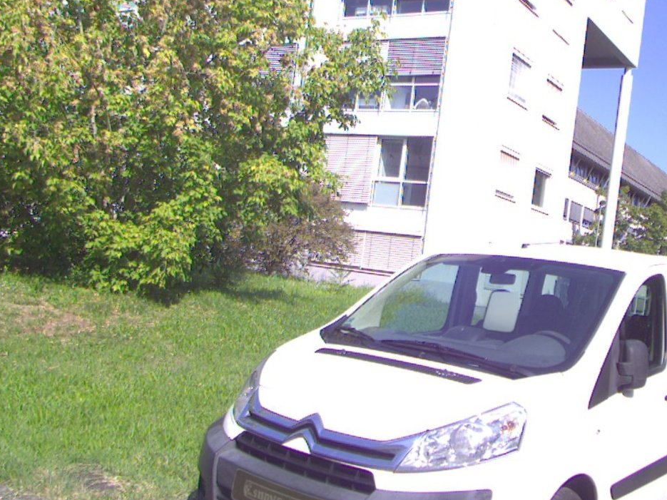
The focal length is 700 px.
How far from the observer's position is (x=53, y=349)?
790 cm

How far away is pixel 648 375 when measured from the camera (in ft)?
11.2

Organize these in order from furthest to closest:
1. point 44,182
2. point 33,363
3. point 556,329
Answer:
1. point 44,182
2. point 33,363
3. point 556,329

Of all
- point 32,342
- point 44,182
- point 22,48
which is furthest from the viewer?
point 44,182

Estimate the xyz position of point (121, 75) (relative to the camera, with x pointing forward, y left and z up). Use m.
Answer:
(11.01, 2.96, 2.38)

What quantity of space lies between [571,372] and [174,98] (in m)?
7.86

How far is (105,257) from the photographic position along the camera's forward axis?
11.0 meters

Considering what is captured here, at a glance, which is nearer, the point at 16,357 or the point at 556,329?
the point at 556,329

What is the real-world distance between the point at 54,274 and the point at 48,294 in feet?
4.84

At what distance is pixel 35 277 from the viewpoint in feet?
36.1

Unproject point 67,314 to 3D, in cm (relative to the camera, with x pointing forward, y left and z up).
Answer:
(937, 321, -80)

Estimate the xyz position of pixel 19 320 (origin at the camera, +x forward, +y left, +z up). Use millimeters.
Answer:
(8889, 3561, -813)

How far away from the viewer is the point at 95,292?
35.3ft

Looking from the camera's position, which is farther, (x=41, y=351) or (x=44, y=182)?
(x=44, y=182)

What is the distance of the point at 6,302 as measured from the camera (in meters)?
9.47

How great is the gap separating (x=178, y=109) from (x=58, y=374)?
14.1ft

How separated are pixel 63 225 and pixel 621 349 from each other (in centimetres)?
854

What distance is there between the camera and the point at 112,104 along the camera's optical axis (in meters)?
10.9

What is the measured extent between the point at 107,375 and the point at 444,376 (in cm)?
487

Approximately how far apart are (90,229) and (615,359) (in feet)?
28.2

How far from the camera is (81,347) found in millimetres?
8121

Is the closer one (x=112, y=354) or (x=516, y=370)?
(x=516, y=370)

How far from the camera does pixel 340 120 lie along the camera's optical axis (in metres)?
11.4
